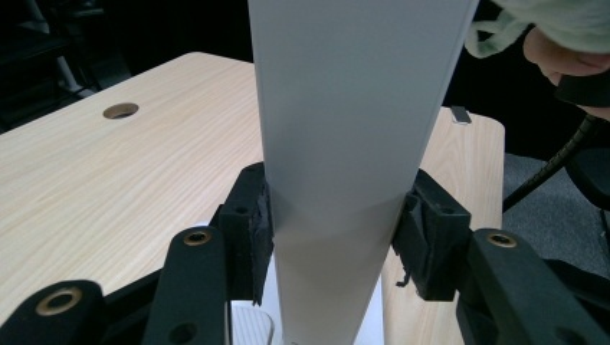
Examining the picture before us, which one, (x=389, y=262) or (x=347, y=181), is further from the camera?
(x=389, y=262)

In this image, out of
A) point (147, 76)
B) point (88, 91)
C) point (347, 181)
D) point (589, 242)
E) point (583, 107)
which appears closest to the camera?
point (347, 181)

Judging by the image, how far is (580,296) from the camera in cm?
6.3

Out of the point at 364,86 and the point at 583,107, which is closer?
the point at 364,86

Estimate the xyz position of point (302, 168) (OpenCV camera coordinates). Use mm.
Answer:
(-1, -1, 85)

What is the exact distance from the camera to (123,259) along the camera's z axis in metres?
0.270

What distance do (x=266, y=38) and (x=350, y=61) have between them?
0.018m

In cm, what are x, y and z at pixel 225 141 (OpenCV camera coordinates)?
(-10.5, -4.1, 40.8)

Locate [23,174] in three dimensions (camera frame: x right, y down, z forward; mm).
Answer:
(-319, 2, 351)

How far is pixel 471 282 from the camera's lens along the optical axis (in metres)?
0.072

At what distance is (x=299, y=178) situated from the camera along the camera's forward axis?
0.087m

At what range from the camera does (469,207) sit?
32.4 cm

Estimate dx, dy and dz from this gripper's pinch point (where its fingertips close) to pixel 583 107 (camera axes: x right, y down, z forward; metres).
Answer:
(0.123, -0.039, 0.035)

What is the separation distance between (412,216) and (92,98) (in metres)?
0.565

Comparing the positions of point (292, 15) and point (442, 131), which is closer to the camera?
point (292, 15)

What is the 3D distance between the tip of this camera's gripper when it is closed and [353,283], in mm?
39

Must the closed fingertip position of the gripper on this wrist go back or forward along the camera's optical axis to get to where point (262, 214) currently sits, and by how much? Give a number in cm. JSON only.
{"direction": "back", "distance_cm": 2.7}

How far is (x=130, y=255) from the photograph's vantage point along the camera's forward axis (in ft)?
0.896

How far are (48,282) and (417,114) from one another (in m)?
0.313

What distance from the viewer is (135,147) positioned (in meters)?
0.395

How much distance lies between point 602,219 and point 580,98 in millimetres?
1404

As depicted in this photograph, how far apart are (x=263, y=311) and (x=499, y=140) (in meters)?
0.385

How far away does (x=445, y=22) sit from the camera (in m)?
0.059

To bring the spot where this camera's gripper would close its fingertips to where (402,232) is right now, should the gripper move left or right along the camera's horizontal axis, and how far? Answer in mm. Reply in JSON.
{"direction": "right", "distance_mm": 20}

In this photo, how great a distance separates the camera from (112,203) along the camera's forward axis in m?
0.319

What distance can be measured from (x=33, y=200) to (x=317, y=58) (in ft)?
1.263

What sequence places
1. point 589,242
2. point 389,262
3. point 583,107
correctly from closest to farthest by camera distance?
point 583,107, point 389,262, point 589,242
